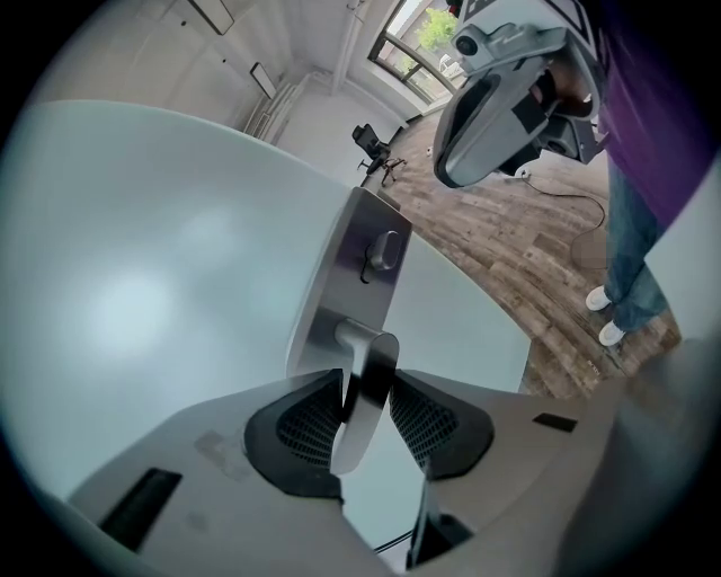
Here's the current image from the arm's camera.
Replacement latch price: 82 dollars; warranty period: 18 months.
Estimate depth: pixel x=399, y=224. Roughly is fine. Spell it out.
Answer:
fourteen centimetres
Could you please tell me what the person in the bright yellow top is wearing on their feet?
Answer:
The person's top is actually purple, and they are wearing white shoes.
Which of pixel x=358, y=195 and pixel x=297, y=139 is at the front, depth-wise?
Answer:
pixel x=358, y=195
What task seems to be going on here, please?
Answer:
Gripping or turning a door handle
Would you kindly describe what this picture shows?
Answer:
A wide-angle view shows a gripper at a metal handle mounted on a pale panel, with a person holding another gripper device in a room with a wood-look floor and a black office chair.
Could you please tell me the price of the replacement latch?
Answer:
The replacement latch costs 82 dollars.
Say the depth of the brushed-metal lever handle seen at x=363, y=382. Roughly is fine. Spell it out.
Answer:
eight centimetres
